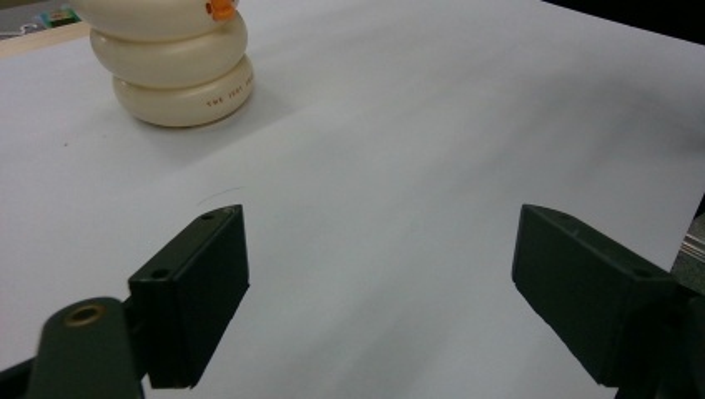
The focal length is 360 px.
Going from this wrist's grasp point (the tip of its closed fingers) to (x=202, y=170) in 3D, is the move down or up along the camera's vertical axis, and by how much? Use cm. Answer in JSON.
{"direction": "up", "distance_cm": 2.7}

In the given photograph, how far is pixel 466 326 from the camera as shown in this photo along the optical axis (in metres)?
0.179

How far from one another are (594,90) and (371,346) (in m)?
0.334

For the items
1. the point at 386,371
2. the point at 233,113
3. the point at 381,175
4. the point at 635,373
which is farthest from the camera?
the point at 233,113

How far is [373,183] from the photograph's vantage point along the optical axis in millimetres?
243

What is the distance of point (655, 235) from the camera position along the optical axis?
0.227 m

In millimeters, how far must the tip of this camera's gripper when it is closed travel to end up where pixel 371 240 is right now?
99

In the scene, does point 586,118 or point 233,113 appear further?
point 586,118

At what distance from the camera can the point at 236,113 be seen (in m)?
0.287

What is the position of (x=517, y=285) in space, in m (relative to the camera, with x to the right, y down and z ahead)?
(0.048, 0.025, 0.105)

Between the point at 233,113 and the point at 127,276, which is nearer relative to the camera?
the point at 127,276

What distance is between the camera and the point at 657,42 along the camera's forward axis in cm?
42.7

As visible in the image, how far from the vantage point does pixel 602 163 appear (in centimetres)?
27.2

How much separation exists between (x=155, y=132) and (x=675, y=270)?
1.165 feet

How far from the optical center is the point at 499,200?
0.240 metres

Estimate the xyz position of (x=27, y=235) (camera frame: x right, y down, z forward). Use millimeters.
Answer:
(-179, 19, 197)

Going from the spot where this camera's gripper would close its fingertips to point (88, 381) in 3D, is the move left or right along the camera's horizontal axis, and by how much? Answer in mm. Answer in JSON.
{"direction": "left", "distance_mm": 43}

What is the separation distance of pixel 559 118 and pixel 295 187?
0.776 feet

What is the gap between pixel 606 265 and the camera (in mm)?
73

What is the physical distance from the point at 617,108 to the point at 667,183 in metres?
0.097

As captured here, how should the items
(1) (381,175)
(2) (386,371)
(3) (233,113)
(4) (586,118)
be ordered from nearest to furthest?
(2) (386,371) < (1) (381,175) < (3) (233,113) < (4) (586,118)

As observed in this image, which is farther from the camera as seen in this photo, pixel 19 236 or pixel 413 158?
pixel 413 158

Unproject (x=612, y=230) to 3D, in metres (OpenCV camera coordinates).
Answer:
(0.165, 0.019, 0.227)

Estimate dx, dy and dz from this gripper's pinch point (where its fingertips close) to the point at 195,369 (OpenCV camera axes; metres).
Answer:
(-0.040, 0.025, -0.044)

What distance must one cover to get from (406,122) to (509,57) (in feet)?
0.577

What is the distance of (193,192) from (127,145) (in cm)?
7.3

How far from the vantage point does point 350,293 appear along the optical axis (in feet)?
0.615
